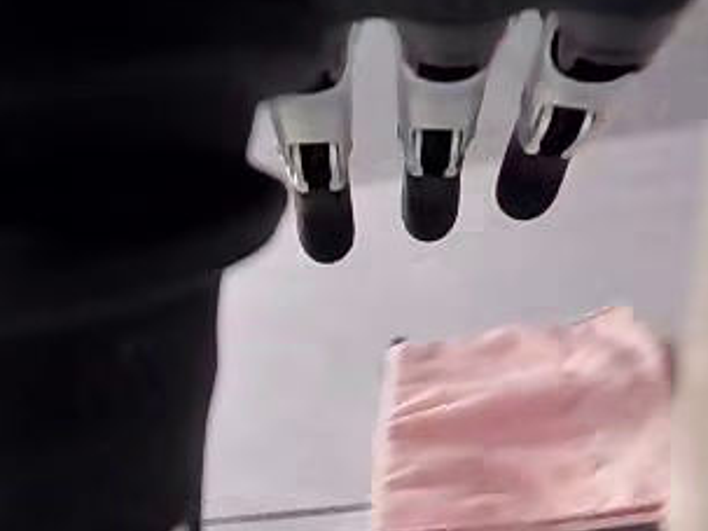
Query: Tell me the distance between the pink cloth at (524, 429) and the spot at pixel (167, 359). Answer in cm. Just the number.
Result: 79.1
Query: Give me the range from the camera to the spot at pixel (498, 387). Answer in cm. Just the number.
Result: 84.7
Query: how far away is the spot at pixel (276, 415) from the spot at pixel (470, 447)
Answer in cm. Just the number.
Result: 33.0
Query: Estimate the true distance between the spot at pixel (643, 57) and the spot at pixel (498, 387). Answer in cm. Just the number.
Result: 75.7
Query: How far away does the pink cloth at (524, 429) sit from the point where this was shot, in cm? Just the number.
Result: 79.8
